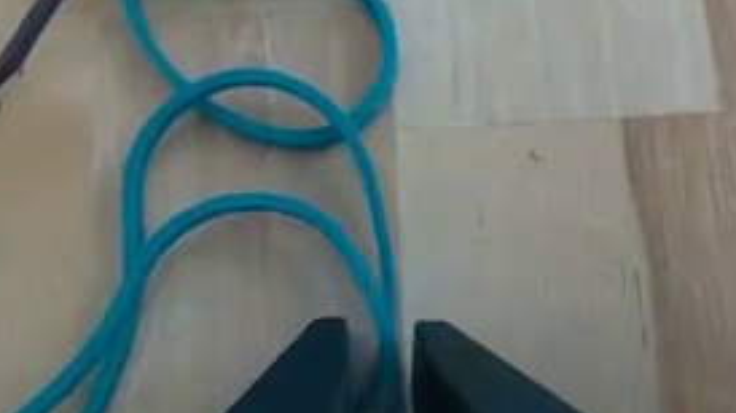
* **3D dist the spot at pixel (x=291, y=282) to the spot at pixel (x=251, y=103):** 3 centimeters
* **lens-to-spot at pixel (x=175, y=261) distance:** 12 centimeters
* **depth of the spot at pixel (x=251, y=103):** 12 centimeters
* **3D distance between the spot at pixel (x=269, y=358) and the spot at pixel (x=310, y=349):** 2 centimeters
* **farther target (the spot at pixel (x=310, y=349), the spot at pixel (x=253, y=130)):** The spot at pixel (x=253, y=130)
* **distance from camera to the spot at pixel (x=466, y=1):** 13 centimeters
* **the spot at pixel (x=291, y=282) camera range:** 12 centimeters
